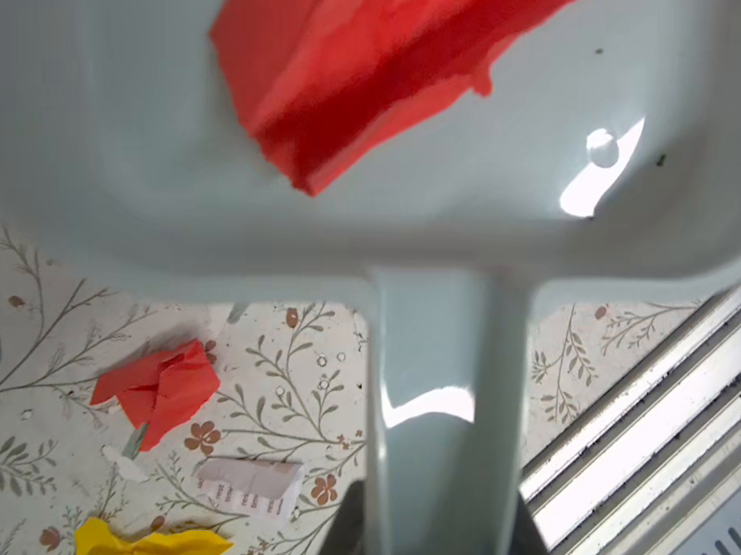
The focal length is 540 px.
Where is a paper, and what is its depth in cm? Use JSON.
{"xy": [169, 381], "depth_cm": 30.1}
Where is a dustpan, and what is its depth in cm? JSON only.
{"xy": [623, 178], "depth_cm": 9.7}
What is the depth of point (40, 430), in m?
0.315
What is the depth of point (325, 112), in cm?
9.3
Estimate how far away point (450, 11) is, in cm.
9.7
